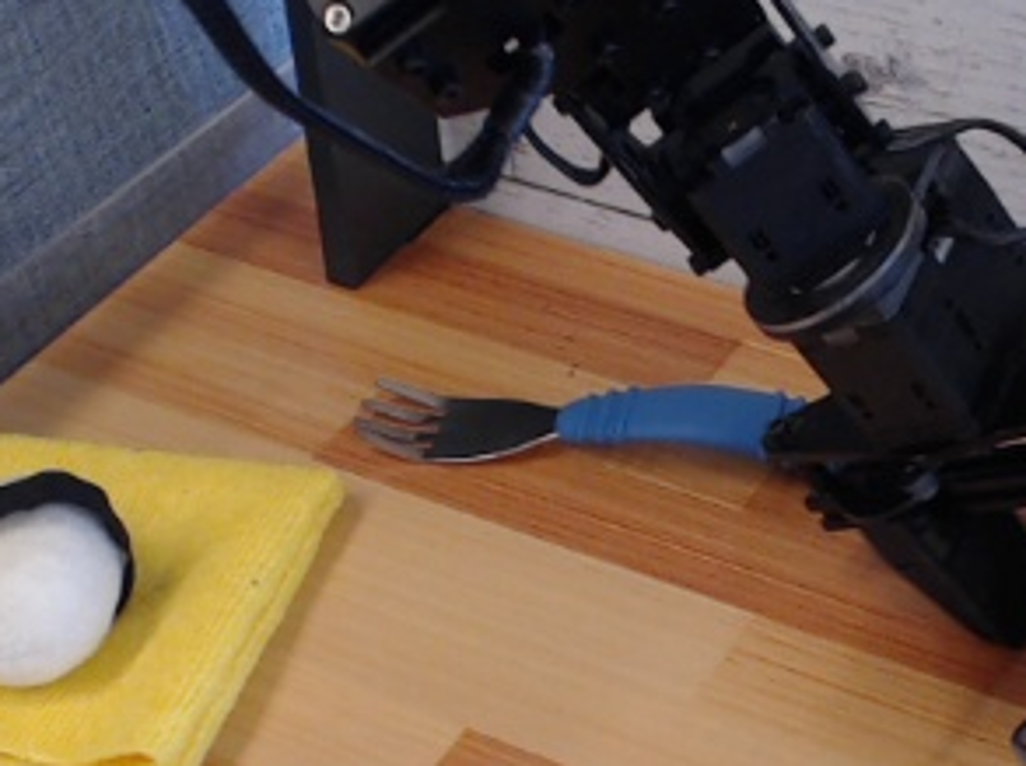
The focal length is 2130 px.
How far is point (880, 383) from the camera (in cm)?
42.5
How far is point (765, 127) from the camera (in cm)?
38.6
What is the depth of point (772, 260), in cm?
40.2
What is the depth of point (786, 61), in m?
0.398
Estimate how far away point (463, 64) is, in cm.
33.3
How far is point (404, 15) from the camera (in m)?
0.317
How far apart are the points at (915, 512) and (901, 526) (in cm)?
0.4
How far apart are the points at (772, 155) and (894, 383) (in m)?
0.056
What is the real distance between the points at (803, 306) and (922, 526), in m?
0.076
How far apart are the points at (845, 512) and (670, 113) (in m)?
0.097
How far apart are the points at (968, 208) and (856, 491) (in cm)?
6.9
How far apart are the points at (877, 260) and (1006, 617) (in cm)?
11.4
